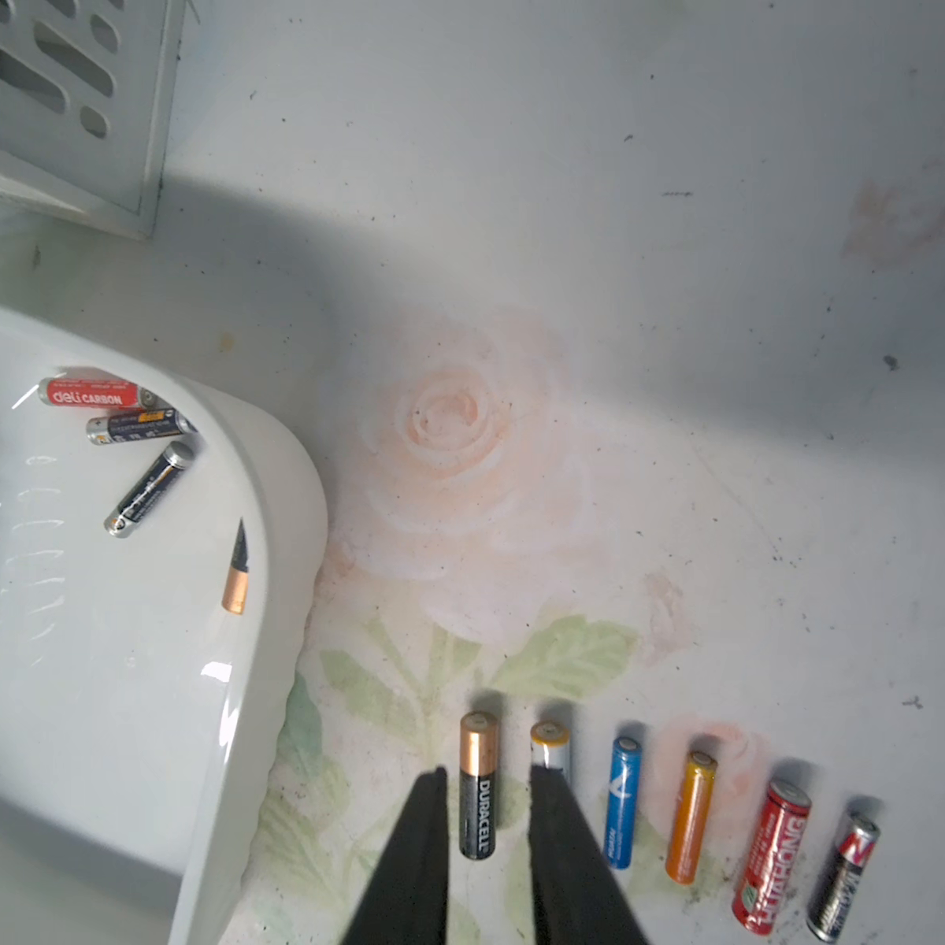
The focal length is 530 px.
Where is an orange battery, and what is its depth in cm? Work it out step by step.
Location: (691, 815)
Edge pixels: (678, 883), (703, 752)
Size in the image = sqrt((703 - 678)**2 + (883 - 752)**2) = 133 px
Real size ~ 4.6 cm
Distance = focal length * real size / size in the image = 530 * 4.6 / 133 = 18.3 cm
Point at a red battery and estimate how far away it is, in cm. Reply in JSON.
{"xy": [61, 391], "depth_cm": 20.1}
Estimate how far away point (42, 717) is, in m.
0.229
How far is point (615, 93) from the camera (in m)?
0.172
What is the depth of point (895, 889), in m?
0.188
